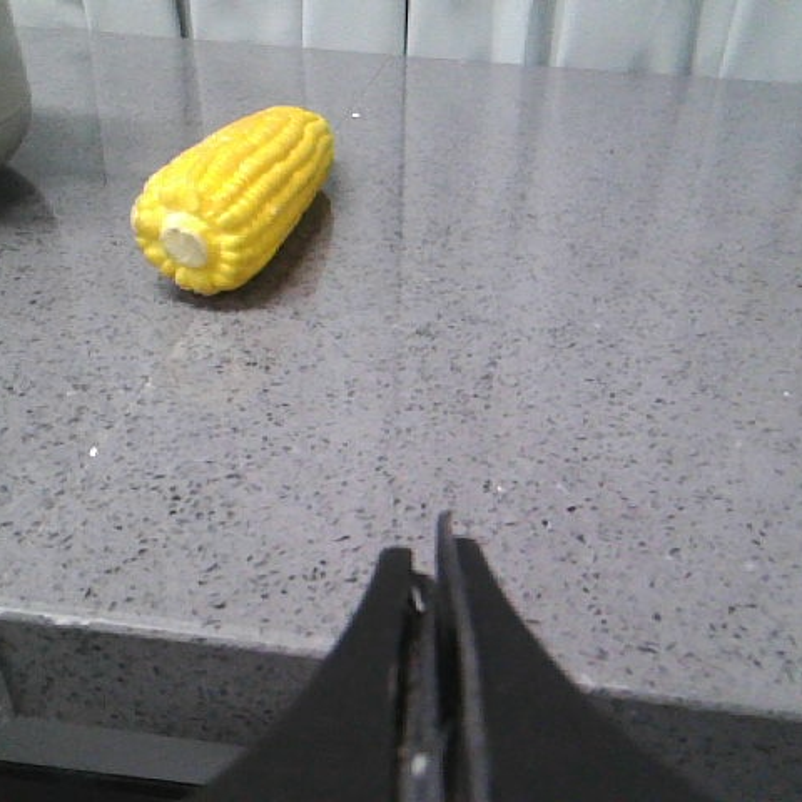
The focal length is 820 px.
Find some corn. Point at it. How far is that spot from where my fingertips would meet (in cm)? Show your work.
Where the fingertips would meet: pixel (436, 607), depth: about 11.7 cm
Corn: pixel (214, 213), depth: about 29.1 cm
Ahead = object depth - fingertip depth = 29.1 - 11.7 = 17.4 cm
Right of the fingertips: about -7.4 cm
Down from the fingertips: about -9.1 cm
Total distance = sqrt(ahead^2 + right^2 + down^2) = sqrt(17.4^2 + (-7.4)^2 + (-9.1)^2) = 21.0 cm
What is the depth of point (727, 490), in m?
0.23
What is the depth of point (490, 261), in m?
0.36
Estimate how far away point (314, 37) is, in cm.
72.2
